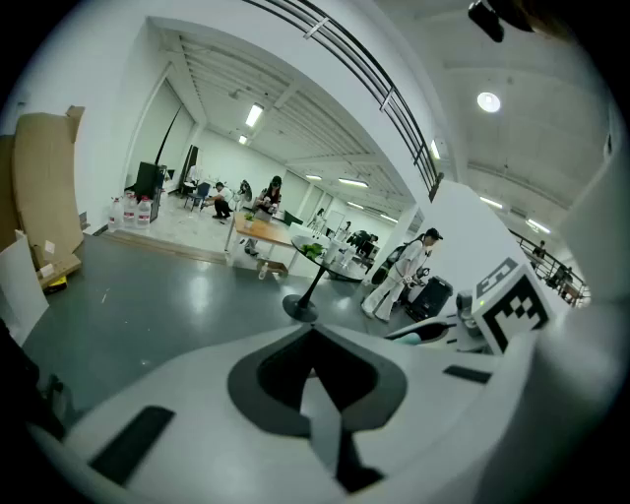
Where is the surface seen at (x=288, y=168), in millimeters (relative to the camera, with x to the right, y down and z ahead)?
(-965, -3164, 5113)

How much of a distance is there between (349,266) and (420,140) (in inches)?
123.32

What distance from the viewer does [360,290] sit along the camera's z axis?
292.1 cm

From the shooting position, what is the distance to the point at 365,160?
2.615 meters

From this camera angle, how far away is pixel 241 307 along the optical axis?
121.1cm

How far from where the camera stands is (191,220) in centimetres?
249.9

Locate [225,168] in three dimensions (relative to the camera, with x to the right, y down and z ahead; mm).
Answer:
(-2942, -2795, 4124)

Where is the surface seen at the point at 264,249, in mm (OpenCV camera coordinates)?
(-1053, -68, 3020)

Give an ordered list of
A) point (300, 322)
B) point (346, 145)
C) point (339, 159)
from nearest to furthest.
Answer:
point (300, 322) → point (346, 145) → point (339, 159)

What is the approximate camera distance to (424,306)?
270.8cm

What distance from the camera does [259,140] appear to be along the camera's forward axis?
377.0 cm

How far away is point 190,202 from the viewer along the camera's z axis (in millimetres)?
3094

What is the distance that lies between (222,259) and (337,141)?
9.827 ft

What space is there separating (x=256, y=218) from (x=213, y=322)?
1.927m

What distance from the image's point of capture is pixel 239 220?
76.49 inches

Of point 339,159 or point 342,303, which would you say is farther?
point 339,159

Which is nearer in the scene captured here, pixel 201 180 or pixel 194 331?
pixel 194 331

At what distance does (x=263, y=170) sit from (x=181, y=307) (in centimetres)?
525.3

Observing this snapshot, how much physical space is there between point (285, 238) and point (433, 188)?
4.234m

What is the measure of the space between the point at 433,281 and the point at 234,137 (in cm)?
675.9

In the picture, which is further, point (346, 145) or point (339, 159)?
point (339, 159)

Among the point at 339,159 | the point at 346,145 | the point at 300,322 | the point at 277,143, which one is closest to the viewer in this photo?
the point at 300,322

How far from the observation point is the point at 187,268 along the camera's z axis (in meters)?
1.268
